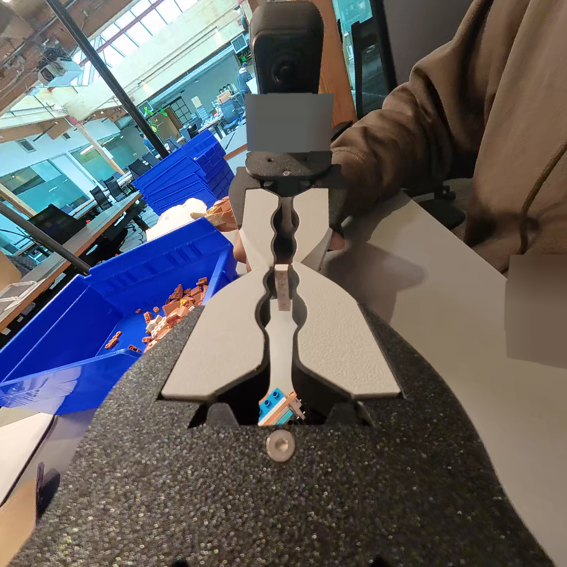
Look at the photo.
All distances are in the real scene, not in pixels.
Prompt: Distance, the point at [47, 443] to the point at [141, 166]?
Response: Measured in 3D, the distance from the point at [47, 443] to the point at [141, 166] is 5116 millimeters.

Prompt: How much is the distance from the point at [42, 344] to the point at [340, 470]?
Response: From the point at [42, 344] to the point at [340, 470] it is 471 millimeters.

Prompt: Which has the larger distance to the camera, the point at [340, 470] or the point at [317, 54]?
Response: In this photo, of the point at [340, 470] and the point at [317, 54], the more distant one is the point at [317, 54].

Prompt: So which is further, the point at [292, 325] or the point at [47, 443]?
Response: Of the point at [292, 325] and the point at [47, 443], the more distant from the viewpoint is the point at [47, 443].

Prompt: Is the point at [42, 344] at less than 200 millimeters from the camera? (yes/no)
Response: no

